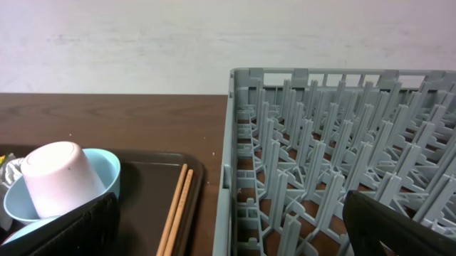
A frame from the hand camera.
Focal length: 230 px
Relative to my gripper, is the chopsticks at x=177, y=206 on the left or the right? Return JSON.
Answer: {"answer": "left"}
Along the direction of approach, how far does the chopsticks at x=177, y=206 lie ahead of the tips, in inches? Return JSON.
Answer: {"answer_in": 6.0}
